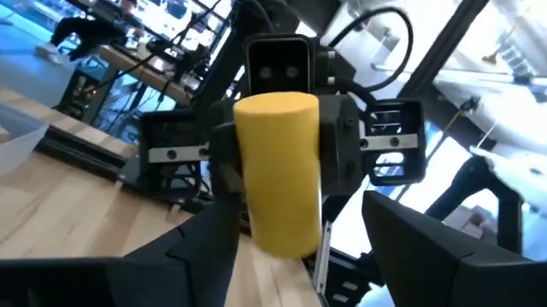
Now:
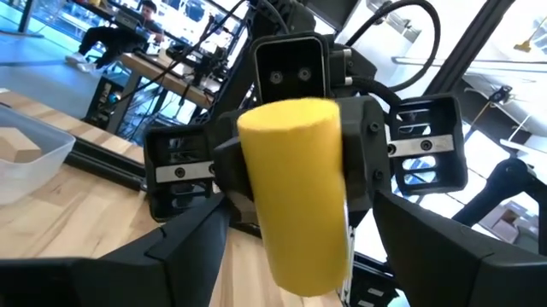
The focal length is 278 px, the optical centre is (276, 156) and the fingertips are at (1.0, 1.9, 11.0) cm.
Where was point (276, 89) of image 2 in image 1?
[264, 84]
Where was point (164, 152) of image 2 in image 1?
[157, 134]
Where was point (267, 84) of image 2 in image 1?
[257, 78]
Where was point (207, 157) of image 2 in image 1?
[197, 141]
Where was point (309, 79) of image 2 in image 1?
[296, 76]
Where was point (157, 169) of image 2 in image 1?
[150, 150]
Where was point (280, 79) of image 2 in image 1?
[269, 74]
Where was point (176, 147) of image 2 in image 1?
[169, 131]
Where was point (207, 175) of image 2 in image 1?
[196, 158]
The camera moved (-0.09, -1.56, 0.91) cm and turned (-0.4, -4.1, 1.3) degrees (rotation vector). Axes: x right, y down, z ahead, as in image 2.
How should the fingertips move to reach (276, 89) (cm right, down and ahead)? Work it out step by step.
Match in image 1: (264, 84)
Lens distortion: small
With the camera's turn undone = (264, 84) rotated by (0.4, 4.1, -1.3) degrees = (282, 82)
Disparity in y = 82 - 89 = -7 px, too small to triangulate
Estimated depth ≈ 18.2 cm
Right of the camera = (x - centre x) × depth / focal length = (276 - 276) × 18.2 / 278 = 0.0 cm
Down from the camera = (y - centre y) × depth / focal length = (89 - 156) × 18.2 / 278 = -4.4 cm
Offset = (right, down, depth) - fingertips = (0.0, -4.4, 18.2) - (1.0, 1.9, 11.0) = (-1.0, -6.3, 7.2) cm
Would the fingertips close on that exact spot? no
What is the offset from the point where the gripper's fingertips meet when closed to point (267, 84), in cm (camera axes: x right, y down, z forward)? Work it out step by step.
Match in image 1: (257, 78)
Lens distortion: too large to triangulate
Estimated depth ≈ 18.1 cm
Right of the camera = (x - centre x) × depth / focal length = (267 - 276) × 18.1 / 278 = -0.6 cm
Down from the camera = (y - centre y) × depth / focal length = (84 - 156) × 18.1 / 278 = -4.7 cm
Offset = (right, down, depth) - fingertips = (-0.6, -4.7, 18.1) - (1.0, 1.9, 11.0) = (-1.6, -6.6, 7.1) cm
Would the fingertips close on that exact spot? no
